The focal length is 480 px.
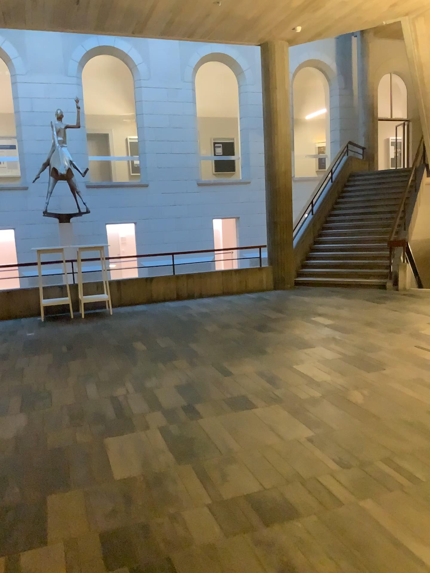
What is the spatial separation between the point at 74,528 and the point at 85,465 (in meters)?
0.62

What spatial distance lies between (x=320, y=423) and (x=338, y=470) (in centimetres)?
65

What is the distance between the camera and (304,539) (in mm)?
2270

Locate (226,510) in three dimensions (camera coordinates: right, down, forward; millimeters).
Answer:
(65, 1223, 2529)

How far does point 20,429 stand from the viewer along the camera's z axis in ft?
11.9

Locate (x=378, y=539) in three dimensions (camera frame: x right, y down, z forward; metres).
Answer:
(0.78, 1.23, 2.25)

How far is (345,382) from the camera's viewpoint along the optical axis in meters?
4.26

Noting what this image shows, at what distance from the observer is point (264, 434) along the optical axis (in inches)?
133

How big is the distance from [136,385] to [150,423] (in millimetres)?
870

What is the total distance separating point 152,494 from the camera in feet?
8.87

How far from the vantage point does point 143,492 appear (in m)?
2.73

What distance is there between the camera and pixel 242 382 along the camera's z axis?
439cm

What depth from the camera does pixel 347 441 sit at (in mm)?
3217

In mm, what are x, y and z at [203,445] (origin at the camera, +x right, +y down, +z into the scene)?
(-70, 1126, 3244)

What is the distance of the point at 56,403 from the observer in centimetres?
411
